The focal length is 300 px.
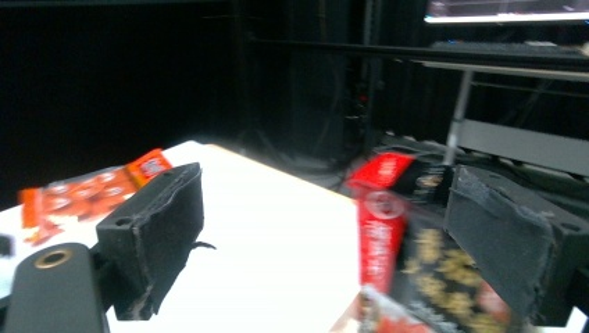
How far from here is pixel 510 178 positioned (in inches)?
67.50

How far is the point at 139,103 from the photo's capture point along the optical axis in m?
1.28

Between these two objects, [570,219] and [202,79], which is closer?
[570,219]

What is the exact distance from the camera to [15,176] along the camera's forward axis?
100.0 centimetres

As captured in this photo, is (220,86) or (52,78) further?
(220,86)

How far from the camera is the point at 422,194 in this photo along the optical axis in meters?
0.21

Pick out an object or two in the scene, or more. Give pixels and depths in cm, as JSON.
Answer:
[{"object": "dark packet", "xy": [446, 278], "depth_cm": 19.8}, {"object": "red packet", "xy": [381, 236], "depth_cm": 23.8}]

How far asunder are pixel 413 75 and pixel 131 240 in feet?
7.21

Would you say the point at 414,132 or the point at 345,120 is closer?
the point at 345,120

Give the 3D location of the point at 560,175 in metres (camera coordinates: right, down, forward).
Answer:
(1.524, 0.055, 1.713)

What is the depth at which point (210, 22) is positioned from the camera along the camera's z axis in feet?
4.71

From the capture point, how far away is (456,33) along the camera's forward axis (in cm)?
163.6

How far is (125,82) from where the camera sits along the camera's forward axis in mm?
1212

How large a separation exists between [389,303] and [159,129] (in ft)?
4.54

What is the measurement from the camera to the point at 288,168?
1.82 m

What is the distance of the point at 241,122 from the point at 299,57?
0.51 metres

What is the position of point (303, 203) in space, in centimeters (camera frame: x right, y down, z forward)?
(1.7, 6.5, 52.8)

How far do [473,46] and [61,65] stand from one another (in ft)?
5.17
